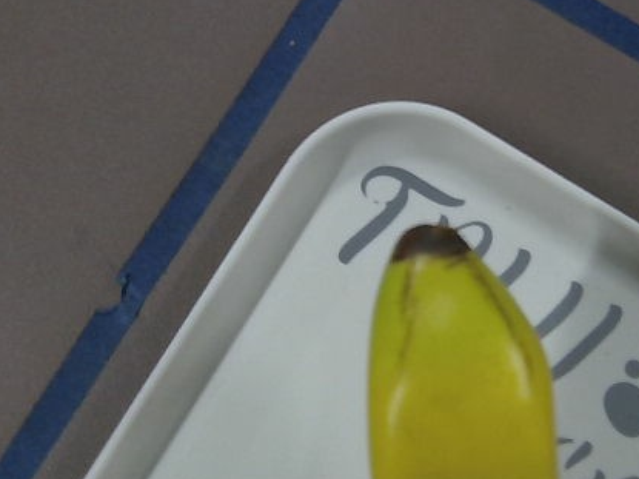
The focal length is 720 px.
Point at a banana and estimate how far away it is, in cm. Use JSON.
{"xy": [464, 430], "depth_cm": 13.2}
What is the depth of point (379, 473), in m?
0.137
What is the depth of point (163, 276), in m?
0.191
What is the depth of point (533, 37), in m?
0.202
